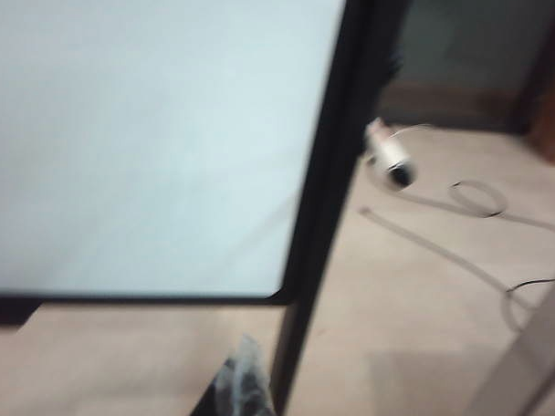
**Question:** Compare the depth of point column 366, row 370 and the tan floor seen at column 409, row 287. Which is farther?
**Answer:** The tan floor seen at column 409, row 287.

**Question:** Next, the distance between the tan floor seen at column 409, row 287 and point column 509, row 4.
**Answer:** 168.4 cm.

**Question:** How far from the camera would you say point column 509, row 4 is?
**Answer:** 212.7 cm.

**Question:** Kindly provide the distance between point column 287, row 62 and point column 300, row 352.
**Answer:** 28.9 cm.

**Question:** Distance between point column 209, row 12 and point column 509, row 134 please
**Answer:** 285.3 cm.

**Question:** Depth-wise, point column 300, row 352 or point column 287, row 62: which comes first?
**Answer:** Point column 287, row 62.

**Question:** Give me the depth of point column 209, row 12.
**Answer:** 24.8 cm.

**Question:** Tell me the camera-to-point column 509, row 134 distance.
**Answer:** 264.2 cm.

